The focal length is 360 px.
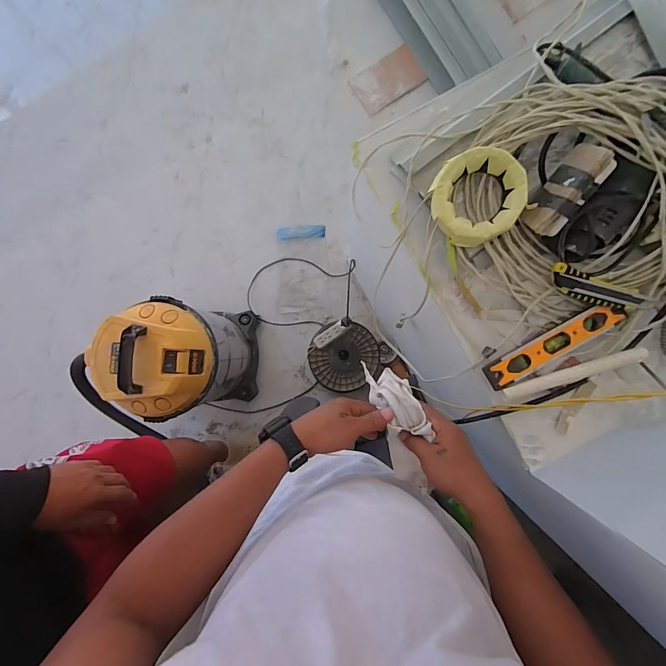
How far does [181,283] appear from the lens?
4.670ft

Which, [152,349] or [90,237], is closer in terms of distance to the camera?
[152,349]

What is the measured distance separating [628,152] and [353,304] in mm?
1007

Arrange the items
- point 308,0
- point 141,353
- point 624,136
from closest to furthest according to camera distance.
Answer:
1. point 624,136
2. point 141,353
3. point 308,0

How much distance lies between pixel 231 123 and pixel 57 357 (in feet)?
3.935

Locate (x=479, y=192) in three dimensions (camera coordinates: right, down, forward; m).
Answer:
(0.217, -0.209, 0.527)

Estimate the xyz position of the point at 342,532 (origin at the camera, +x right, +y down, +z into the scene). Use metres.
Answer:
(0.009, 0.191, 0.341)

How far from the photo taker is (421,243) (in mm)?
568

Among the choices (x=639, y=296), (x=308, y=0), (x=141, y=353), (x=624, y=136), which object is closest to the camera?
(x=624, y=136)

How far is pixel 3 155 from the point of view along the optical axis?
146.5 centimetres

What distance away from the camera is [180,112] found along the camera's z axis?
1421mm

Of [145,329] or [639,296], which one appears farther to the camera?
[145,329]

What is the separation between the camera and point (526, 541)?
380mm

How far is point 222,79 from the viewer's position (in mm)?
1440

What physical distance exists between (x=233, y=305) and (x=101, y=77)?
1112 millimetres

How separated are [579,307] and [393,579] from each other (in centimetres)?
47.1

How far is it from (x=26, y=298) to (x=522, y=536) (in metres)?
1.907

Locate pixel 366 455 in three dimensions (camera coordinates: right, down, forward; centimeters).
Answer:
(5.7, 21.2, 61.6)

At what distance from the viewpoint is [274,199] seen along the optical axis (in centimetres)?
142.0

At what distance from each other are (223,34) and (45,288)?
128.6 centimetres

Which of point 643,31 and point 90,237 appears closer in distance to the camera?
point 643,31

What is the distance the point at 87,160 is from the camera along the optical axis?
1.458m

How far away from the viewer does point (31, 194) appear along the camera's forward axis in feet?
4.878
